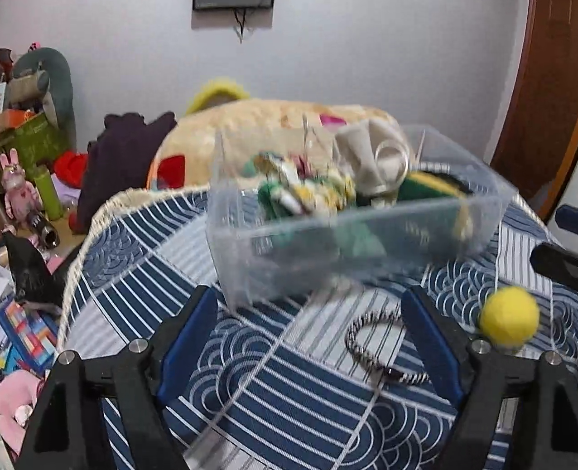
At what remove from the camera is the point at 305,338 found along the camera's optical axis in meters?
0.18

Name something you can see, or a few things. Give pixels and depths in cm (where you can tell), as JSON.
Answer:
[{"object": "yellow felt ball", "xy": [509, 316], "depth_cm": 13.9}, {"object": "clear plastic bin", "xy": [354, 236]}, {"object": "white cloth", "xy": [363, 154], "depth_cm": 23.7}, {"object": "wooden door", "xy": [558, 59]}, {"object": "blue patterned cloth", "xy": [264, 376], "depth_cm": 16.1}, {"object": "striped hair tie", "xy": [368, 345]}]

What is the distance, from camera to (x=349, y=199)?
0.658ft

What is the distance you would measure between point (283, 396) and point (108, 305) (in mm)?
157

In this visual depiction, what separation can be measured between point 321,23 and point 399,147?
1.37 m

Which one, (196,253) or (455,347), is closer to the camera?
(455,347)

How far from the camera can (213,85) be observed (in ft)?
4.16

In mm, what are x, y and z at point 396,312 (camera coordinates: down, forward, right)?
(59, 192, 79)

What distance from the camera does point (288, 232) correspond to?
0.16 metres

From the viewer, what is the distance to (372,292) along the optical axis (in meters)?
0.21

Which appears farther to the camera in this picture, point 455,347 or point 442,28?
point 442,28

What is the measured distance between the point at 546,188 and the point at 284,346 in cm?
199.2

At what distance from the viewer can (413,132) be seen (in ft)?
0.99

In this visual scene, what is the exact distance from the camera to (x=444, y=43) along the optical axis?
1.27 meters

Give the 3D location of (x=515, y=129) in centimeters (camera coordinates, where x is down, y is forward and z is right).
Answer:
(-81.1, 154.8, 179.5)

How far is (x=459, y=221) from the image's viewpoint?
0.19 metres

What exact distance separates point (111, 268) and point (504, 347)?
33.3 centimetres

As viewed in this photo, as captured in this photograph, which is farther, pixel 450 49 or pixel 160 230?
pixel 450 49
